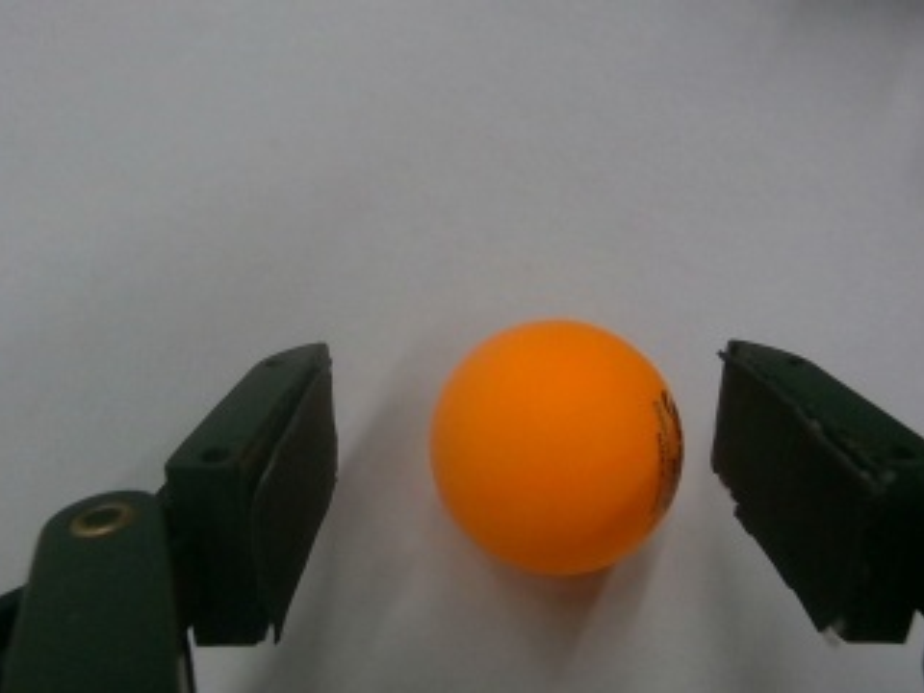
How wide is the orange ball at x=555, y=425 where the fingers would close on it (millimeters)?
~38 mm.
